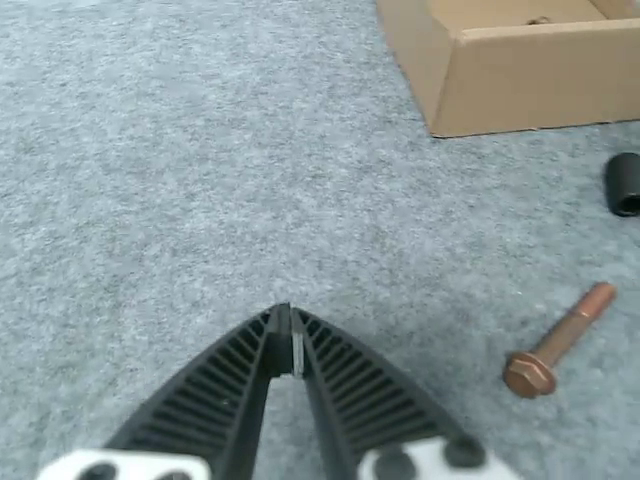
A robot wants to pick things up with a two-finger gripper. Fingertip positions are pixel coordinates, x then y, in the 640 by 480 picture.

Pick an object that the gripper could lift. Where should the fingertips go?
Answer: [[529, 311], [600, 360]]

